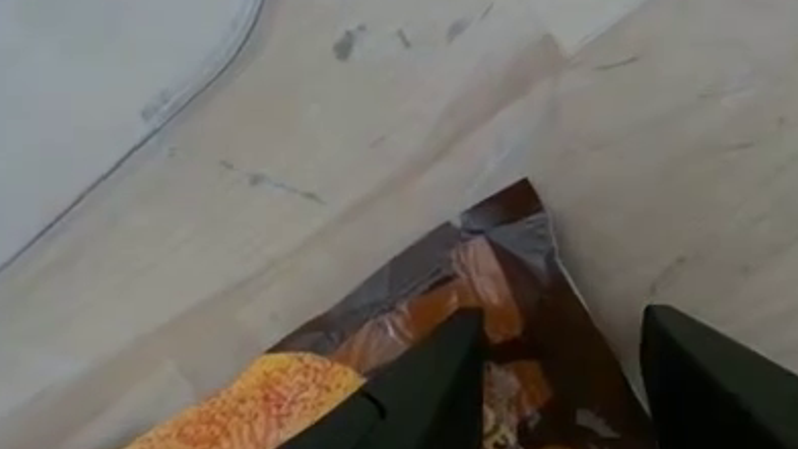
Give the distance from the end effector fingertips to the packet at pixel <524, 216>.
2.0 cm.
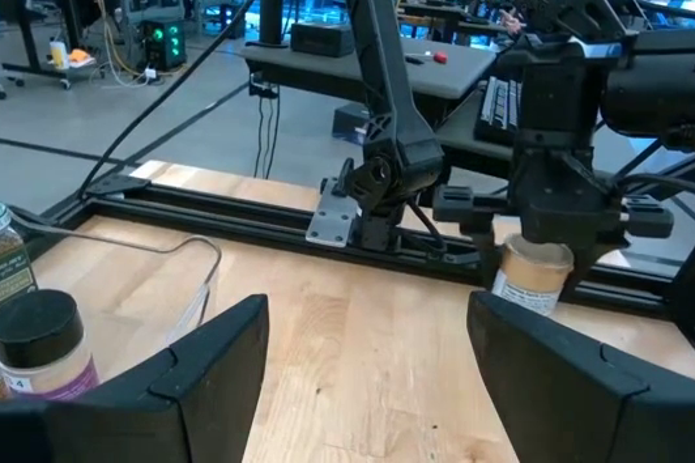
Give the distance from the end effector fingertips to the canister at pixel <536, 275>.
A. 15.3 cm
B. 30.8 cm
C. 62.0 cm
B.
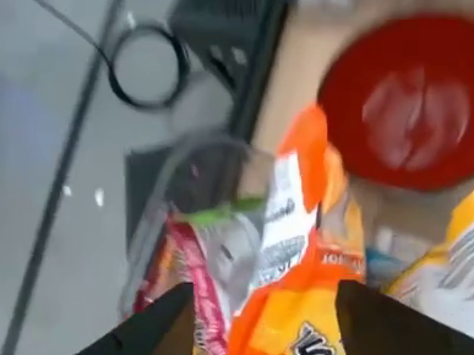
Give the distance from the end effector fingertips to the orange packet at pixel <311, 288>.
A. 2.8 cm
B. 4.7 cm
B.
